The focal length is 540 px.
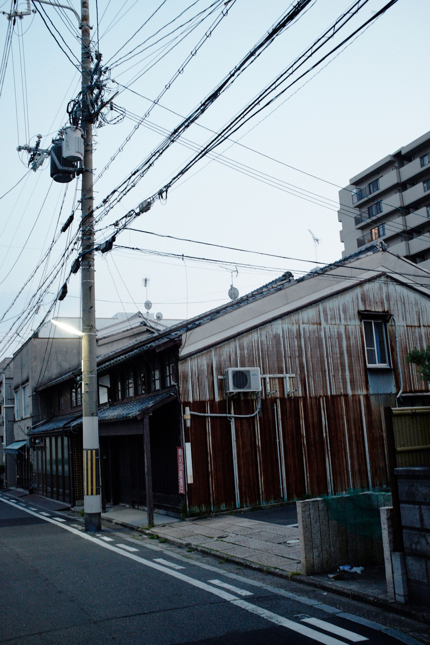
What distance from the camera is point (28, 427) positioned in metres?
30.4

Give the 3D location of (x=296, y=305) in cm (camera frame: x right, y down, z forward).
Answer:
(252, -52, 1652)

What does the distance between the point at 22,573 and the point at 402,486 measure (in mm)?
6540

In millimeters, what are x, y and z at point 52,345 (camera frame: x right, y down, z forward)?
(-9157, 1280, 30234)

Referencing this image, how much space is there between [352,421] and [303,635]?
37.9 ft

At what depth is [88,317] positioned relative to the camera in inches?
567

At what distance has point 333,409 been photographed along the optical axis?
16484mm

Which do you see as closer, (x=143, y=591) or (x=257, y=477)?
(x=143, y=591)

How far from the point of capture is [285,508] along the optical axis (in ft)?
48.2

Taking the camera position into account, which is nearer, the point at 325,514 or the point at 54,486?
the point at 325,514

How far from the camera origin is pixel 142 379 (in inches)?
685

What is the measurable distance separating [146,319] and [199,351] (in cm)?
1626

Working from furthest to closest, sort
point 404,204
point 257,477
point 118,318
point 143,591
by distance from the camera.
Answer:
point 404,204, point 118,318, point 257,477, point 143,591

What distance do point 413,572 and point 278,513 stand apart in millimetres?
7781

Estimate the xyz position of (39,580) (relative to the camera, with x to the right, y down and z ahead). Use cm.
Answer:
(-278, 411, 852)

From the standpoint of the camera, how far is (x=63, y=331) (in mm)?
33688

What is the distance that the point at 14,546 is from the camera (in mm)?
12180

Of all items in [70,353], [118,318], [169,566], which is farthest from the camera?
[118,318]

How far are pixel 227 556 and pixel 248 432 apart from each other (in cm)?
564

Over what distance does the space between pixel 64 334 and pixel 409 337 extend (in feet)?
71.8

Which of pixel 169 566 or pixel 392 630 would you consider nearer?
pixel 392 630

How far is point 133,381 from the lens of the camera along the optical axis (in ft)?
59.8

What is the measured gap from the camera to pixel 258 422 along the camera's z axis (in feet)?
49.9
